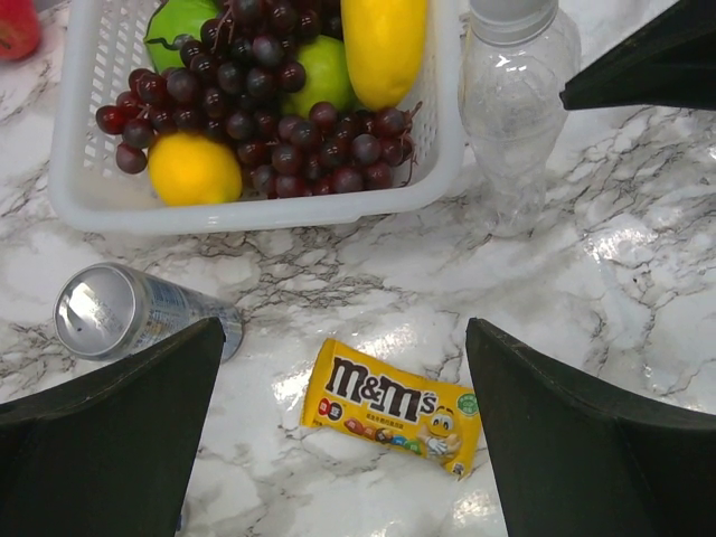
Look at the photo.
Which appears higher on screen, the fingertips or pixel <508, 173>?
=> pixel <508, 173>
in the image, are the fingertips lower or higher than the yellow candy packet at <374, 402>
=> higher
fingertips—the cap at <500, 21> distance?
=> 126 millimeters
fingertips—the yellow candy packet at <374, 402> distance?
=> 168 millimeters
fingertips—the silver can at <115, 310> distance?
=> 137 millimeters
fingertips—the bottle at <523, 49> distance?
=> 129 millimeters
